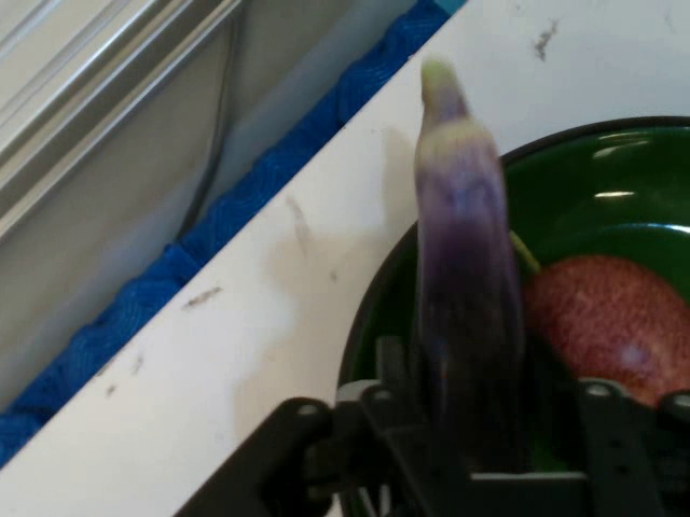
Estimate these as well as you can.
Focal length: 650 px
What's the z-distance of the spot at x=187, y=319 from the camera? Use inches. 11.7 inches.
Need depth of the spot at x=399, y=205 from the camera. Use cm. 29.4 centimetres.
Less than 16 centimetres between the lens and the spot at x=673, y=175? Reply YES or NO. NO.
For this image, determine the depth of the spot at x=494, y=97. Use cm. 29.9 centimetres.
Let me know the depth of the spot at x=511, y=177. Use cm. 26.7 centimetres.
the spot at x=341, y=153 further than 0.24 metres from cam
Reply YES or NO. YES.
